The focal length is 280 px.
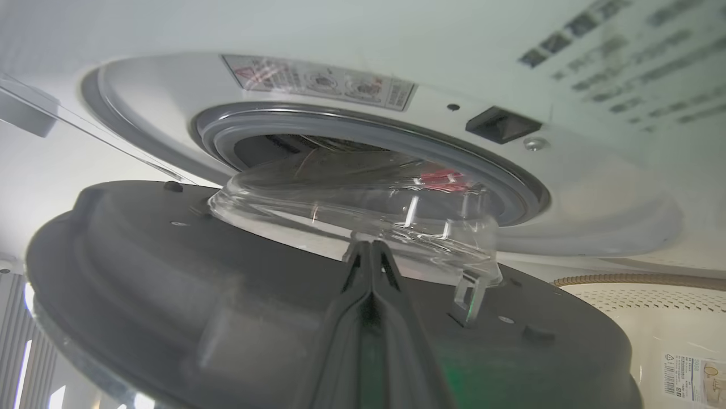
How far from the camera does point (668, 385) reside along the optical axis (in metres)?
0.367

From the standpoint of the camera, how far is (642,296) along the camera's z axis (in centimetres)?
34.4
